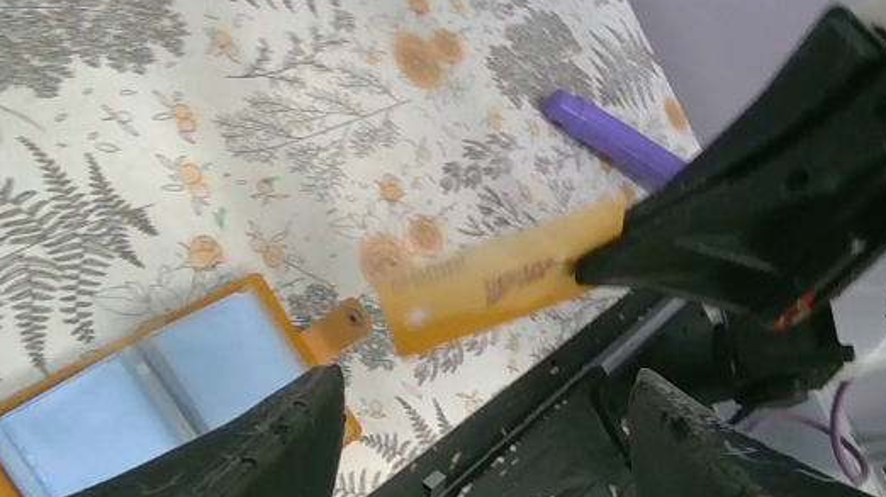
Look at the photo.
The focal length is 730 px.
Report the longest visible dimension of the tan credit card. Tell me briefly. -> Around 78 mm, longest side.
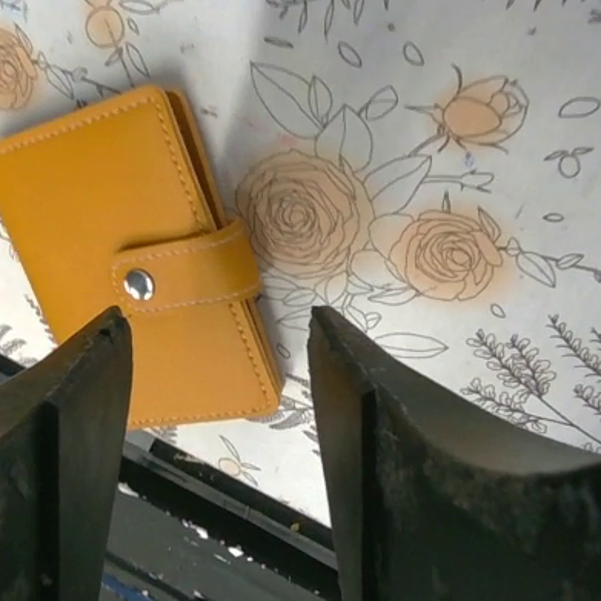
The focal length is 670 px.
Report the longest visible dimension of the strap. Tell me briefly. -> Around 43 mm, longest side.
